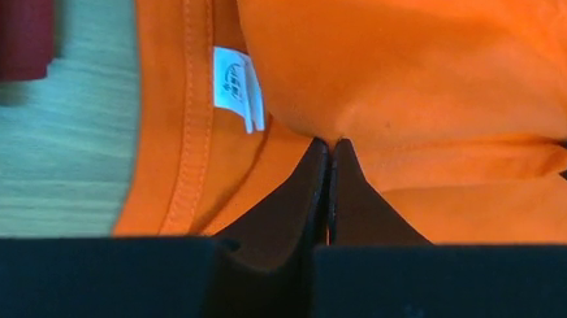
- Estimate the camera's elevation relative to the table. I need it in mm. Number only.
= 205
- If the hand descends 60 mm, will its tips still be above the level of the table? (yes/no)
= Yes.
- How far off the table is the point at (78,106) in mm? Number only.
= 0
